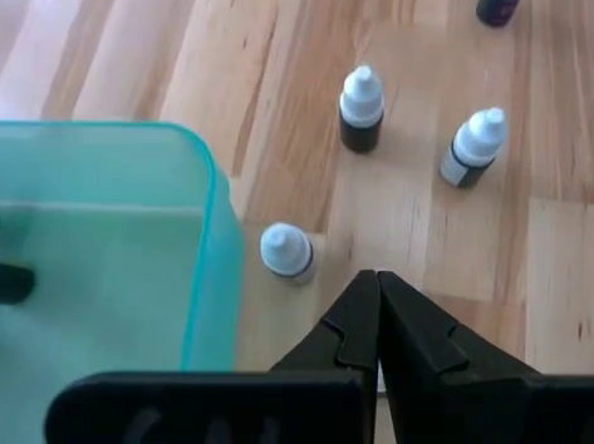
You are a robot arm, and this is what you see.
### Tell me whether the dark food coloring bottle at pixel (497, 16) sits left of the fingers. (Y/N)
N

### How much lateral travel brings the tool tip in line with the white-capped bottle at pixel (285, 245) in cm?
3.0 cm left, approximately.

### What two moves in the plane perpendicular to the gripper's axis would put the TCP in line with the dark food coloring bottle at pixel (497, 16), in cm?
The gripper should go 6.7 cm right and 8.4 cm up.

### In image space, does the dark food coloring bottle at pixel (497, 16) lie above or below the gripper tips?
In the 2D image, the dark food coloring bottle at pixel (497, 16) is above the gripper tips.

